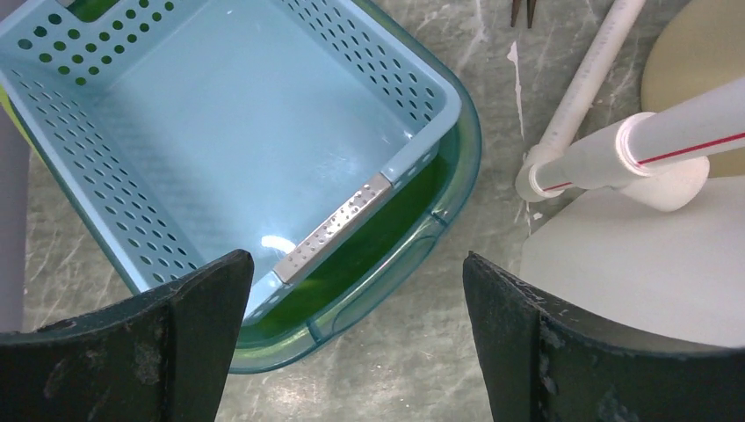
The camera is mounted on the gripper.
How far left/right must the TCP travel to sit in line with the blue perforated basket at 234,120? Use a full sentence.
To line the gripper up with the blue perforated basket at 234,120, it needs to move 115mm left.
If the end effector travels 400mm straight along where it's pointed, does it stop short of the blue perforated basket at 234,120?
nope
